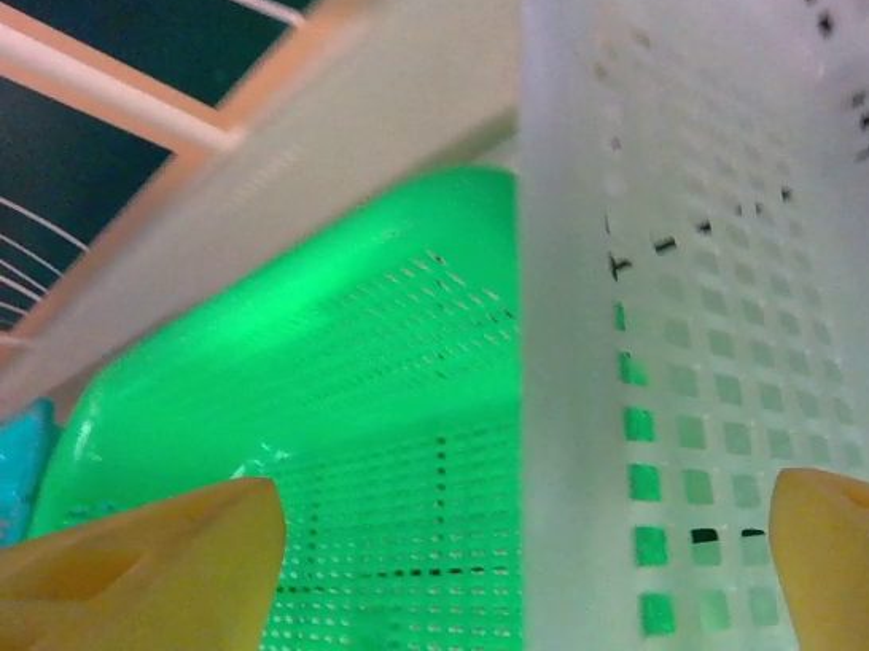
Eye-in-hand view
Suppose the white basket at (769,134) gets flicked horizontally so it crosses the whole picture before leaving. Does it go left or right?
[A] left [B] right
A

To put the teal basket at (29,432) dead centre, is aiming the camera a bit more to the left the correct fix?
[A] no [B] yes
B

